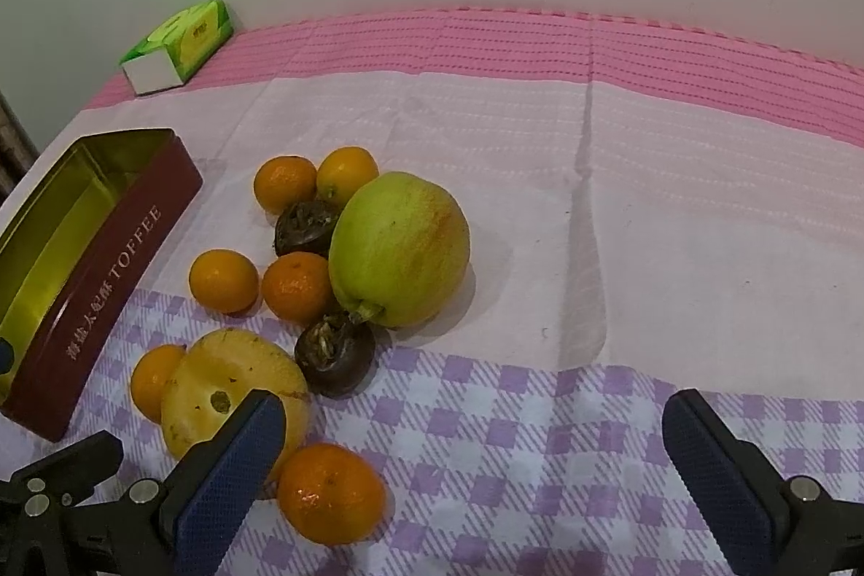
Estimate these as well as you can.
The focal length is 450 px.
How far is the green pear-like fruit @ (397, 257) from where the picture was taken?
That's 0.176m.
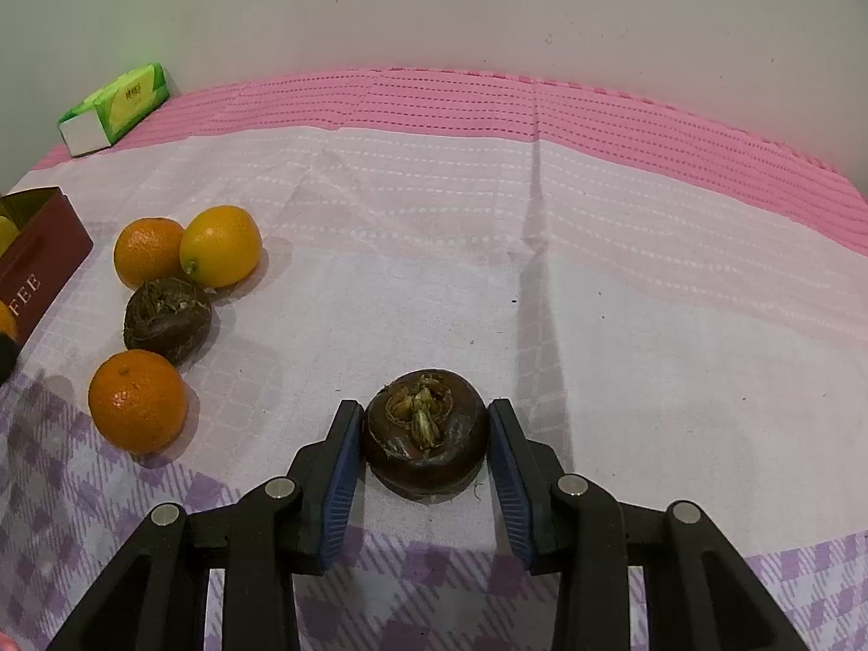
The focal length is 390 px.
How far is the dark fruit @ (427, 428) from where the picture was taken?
That's 0.101m.
